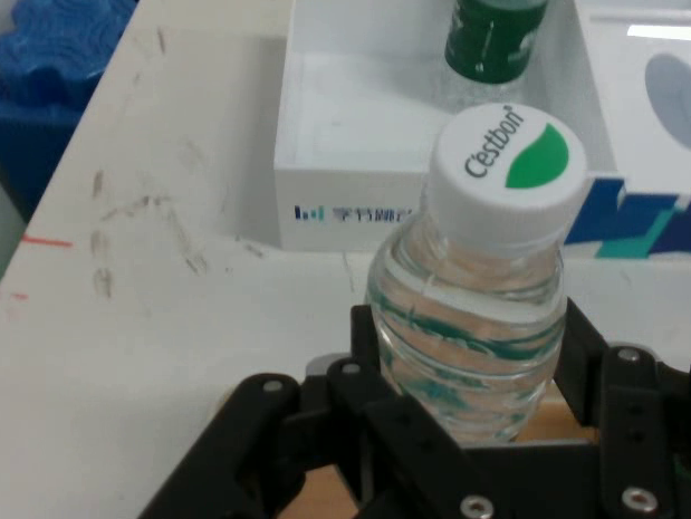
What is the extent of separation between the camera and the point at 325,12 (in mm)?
515

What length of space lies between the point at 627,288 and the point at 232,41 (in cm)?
35.5

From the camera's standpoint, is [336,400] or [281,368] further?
[281,368]

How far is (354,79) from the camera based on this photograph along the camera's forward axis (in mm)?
525

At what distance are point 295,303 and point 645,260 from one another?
224 millimetres

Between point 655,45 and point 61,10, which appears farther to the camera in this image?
point 61,10

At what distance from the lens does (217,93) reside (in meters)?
0.516

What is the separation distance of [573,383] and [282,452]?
79 millimetres

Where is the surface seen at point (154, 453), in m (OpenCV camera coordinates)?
(-0.099, 0.101, 0.355)

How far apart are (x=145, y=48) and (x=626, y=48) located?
1.174ft

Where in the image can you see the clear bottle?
(471, 336)

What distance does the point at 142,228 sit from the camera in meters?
0.440

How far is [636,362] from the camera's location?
0.150m

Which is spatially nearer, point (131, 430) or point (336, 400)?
point (336, 400)

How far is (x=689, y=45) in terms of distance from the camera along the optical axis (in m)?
0.445

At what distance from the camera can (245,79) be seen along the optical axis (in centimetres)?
52.5

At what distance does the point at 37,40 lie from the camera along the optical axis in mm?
592

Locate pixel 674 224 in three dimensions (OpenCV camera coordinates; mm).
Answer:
(193, -20, 398)
